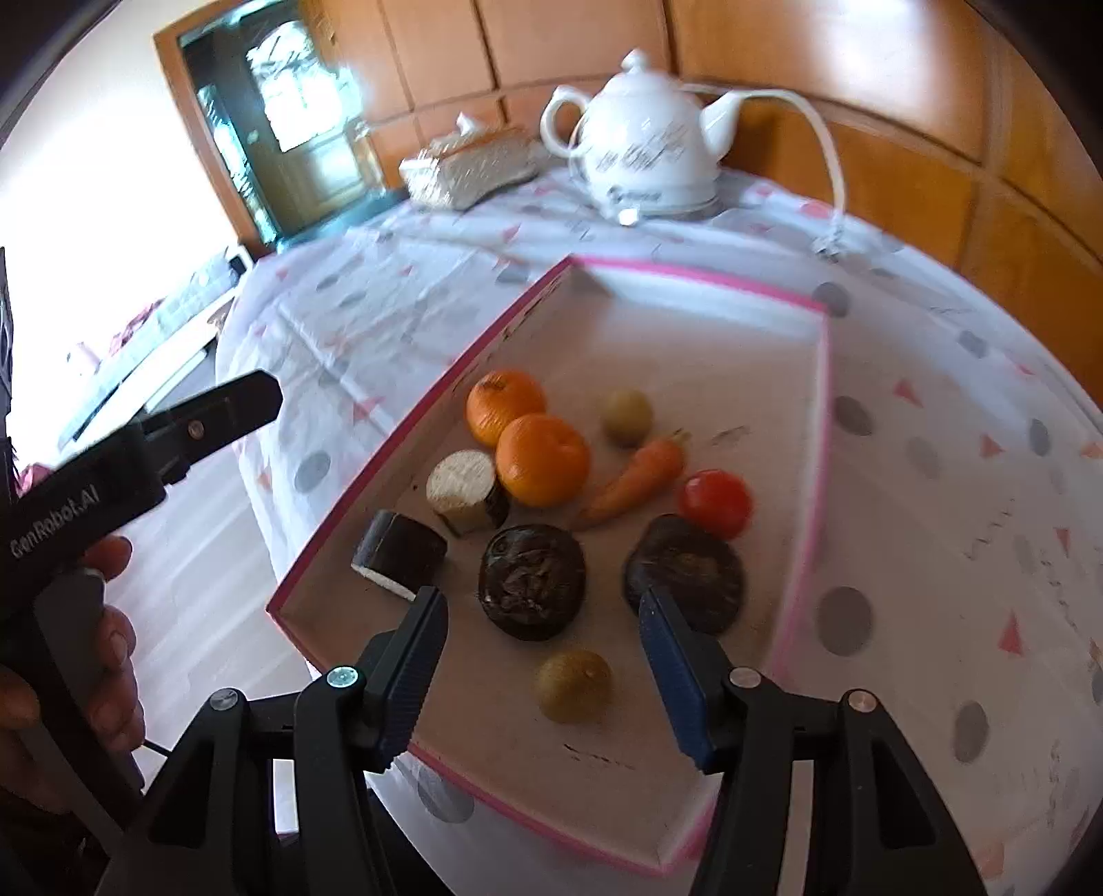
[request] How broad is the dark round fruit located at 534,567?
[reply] Something like 3.9 centimeters.
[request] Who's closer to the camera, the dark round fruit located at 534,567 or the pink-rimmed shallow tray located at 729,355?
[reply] Pretty sure it's the dark round fruit.
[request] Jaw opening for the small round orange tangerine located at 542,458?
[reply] My estimate is 4.0 centimeters.
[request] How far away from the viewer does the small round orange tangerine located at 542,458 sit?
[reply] It's about 16.7 centimeters away.
